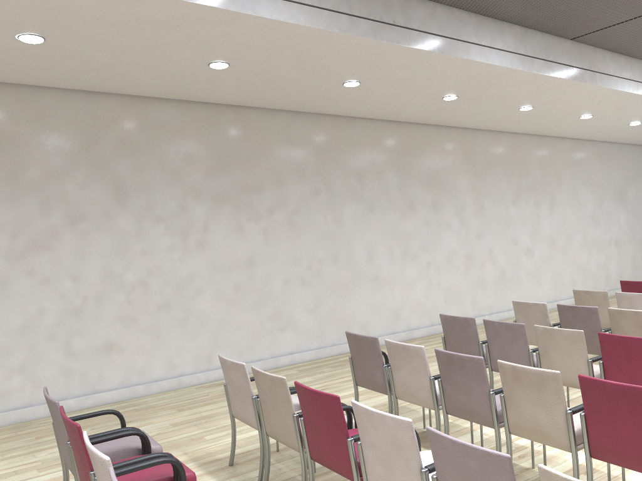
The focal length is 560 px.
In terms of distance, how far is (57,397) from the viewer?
5.98 meters

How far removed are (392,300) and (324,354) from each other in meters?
1.54

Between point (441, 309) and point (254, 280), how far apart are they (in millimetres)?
3616

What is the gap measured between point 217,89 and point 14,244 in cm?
275

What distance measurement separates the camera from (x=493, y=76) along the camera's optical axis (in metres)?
6.49

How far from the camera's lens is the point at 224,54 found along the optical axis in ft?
17.0

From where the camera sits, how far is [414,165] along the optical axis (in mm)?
9125

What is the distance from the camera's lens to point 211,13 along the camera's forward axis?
13.9ft

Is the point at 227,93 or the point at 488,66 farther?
the point at 227,93

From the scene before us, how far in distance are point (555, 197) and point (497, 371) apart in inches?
285

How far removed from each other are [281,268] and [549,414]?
4.70m

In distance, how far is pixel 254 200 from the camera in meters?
7.41

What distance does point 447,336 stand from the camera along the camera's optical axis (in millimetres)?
5692

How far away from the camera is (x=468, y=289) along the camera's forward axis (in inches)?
387

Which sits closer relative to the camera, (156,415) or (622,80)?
(156,415)

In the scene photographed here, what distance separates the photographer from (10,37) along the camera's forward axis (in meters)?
4.49

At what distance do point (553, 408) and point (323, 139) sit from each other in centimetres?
550

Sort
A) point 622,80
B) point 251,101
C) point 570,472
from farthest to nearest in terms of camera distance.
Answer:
1. point 622,80
2. point 251,101
3. point 570,472

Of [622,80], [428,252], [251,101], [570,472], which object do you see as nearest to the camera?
[570,472]

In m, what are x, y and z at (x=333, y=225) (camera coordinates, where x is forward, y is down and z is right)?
(8.14, -0.23, 0.18)

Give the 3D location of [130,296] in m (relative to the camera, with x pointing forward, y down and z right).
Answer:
(6.44, 0.64, -2.20)

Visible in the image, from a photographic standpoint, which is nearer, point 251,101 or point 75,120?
point 75,120

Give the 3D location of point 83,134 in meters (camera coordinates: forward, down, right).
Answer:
(6.18, -1.19, -2.64)
